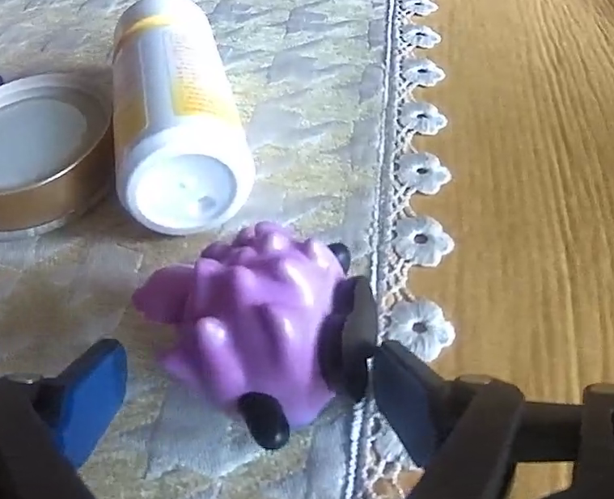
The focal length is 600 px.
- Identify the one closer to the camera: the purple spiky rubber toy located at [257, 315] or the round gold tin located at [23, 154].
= purple spiky rubber toy
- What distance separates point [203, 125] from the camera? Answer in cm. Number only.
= 18.1
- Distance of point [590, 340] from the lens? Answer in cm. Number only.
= 18.0
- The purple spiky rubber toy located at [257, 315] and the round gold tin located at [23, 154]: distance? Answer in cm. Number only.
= 13.7
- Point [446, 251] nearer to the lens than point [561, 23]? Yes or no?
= yes
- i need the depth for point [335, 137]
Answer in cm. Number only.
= 24.4
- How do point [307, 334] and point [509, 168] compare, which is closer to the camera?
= point [307, 334]
